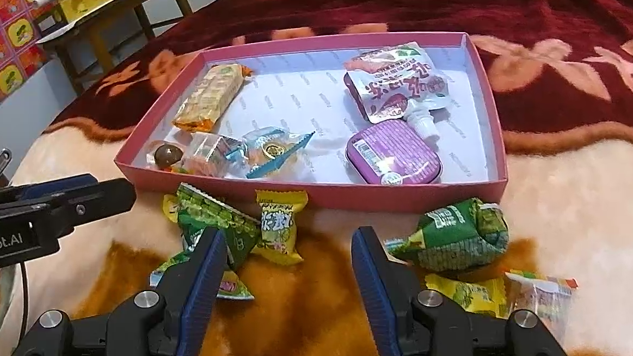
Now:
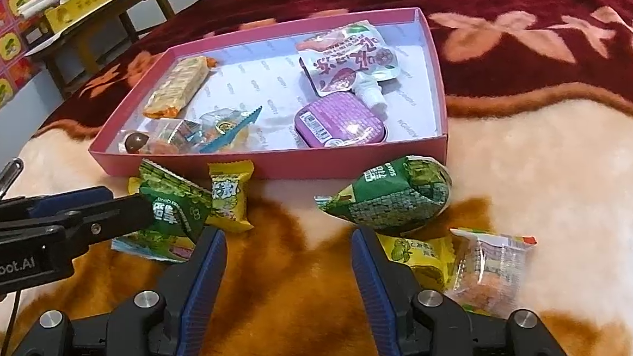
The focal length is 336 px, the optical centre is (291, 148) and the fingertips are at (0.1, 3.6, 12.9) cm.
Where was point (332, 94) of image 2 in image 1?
[385, 121]
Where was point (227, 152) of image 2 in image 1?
[278, 180]
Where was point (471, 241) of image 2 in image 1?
[524, 286]
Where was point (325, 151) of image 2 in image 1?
[386, 188]
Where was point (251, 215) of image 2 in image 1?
[301, 247]
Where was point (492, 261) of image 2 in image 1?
[545, 306]
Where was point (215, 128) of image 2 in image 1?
[262, 151]
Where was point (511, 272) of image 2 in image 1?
[560, 317]
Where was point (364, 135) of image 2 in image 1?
[420, 169]
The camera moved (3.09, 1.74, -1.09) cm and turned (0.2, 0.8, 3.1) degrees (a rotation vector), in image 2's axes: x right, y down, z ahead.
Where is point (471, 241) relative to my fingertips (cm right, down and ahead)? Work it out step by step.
In image 1: (524, 286)
Lens distortion: too large to triangulate
Estimated depth ≈ 13.3 cm
Right of the camera ≈ 8.2 cm
Down from the camera ≈ 4.2 cm
From the fingertips = (right, down, depth) - fingertips = (8.2, 4.2, 13.3) - (0.1, 3.6, 12.9) = (8.1, 0.6, 0.4) cm
Would the fingertips close on that exact spot? no
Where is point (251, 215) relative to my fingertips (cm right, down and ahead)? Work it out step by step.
In image 1: (301, 247)
Lens distortion: small
With the camera's turn undone = (301, 247) rotated by (-0.2, -0.8, -3.1) degrees = (302, 248)
Parallax in x = 302 - 251 = 51 px
Pixels from centre = 302 - 291 = 11 px
Depth = (focal length × move right - pixels from centre × move ahead) / parallax = (336 × 3.09 - 11 × (-1.09)) / 51 = (1038.24 - (-11.99)) / 51 = 1050.23 / 51 = 20.6 cm
Right of the camera = (x - centre x) × depth / focal length = (251 - 291) × 20.6 / 336 = -2.5 cm
Down from the camera = (y - centre y) × depth / focal length = (215 - 148) × 20.6 / 336 = 4.1 cm
From the fingertips = (right, down, depth) - fingertips = (-2.5, 4.1, 20.6) - (0.1, 3.6, 12.9) = (-2.6, 0.5, 7.7) cm
Would the fingertips close on that exact spot? no
